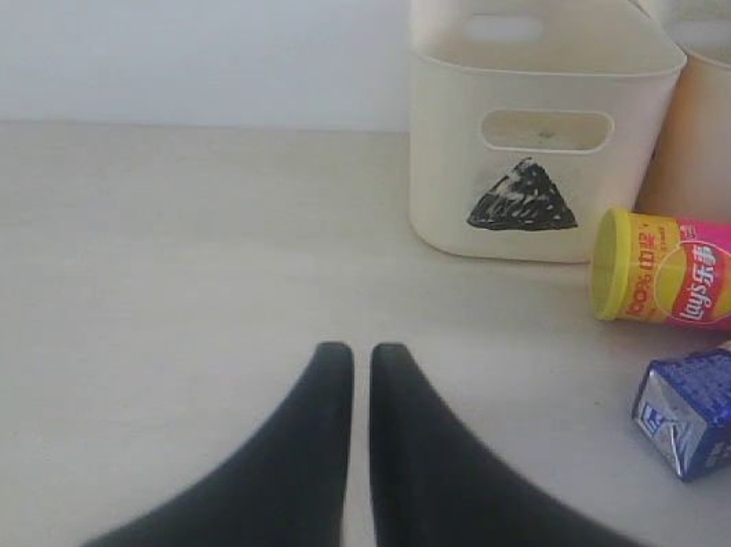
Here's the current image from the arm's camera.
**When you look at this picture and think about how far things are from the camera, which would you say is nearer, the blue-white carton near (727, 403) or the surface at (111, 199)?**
the blue-white carton near (727, 403)

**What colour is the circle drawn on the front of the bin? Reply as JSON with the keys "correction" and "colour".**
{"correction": "The shape on the front of the bin is a triangle, not a circle.", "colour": "black"}

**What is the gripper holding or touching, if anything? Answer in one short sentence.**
The gripper isn't holding anything, and there is nothing between its fingers.

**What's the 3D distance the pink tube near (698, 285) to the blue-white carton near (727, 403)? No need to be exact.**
10 cm

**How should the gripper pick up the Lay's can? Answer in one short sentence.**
Grip it gently across its round body so it doesn't get dented or roll away.

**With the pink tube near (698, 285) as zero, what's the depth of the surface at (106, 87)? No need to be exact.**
27 cm

